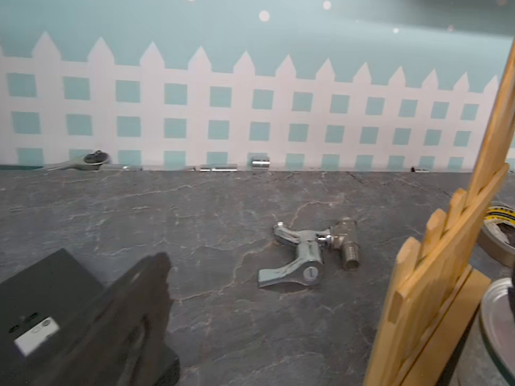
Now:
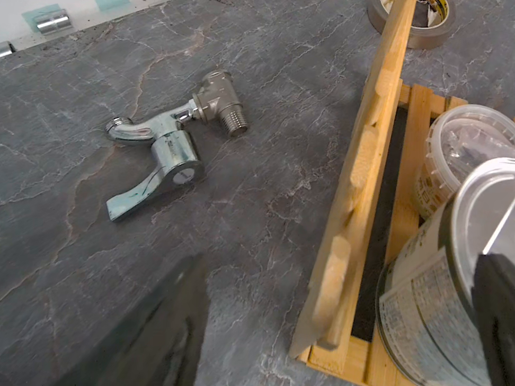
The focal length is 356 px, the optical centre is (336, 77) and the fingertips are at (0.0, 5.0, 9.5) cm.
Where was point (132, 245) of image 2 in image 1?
[264, 306]
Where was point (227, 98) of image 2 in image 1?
[351, 237]
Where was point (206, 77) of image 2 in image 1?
[341, 219]
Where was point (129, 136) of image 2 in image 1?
[285, 236]
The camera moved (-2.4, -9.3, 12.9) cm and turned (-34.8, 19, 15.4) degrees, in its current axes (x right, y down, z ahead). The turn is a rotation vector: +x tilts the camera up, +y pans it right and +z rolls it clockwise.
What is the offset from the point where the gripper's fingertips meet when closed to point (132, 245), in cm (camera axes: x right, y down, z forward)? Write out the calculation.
Same point in image 1: (264, 306)
Lens distortion: small
Corrected for the turn = (264, 306) rotated by (34.8, -19, -15.4) degrees = (185, 98)
Parallax in y = 98 - 245 = -147 px
Pixels from centre = 98 - 77 = 21 px
Depth = (focal length * move down - pixels from centre * move ahead) / parallax = (356 * (-9.3) - 21 * 12.9) / (-147) = (-3310.8 - 270.9) / (-147) = -3581.7 / (-147) = 24.4 cm
Right of the camera ≈ -14.0 cm
Down from the camera ≈ 10.9 cm
From the fingertips = (right, down, depth) - fingertips = (-14.0, 10.9, 24.4) - (0.0, 5.0, 9.5) = (-14.0, 5.9, 14.9) cm
Between the fingers? no
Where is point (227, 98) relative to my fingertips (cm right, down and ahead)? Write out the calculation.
Same point in image 1: (351, 237)
Lens distortion: small, but non-square pixels can throw off triangulation
Depth ≈ 28.7 cm
Right of the camera = (x - centre x) * depth / focal length = (227 - 336) * 28.7 / 356 = -8.8 cm
Down from the camera = (y - centre y) * depth / focal length = (98 - 77) * 28.7 / 356 = 1.7 cm
From the fingertips = (right, down, depth) - fingertips = (-8.8, 1.7, 28.7) - (0.0, 5.0, 9.5) = (-8.8, -3.3, 19.2) cm
Between the fingers? no
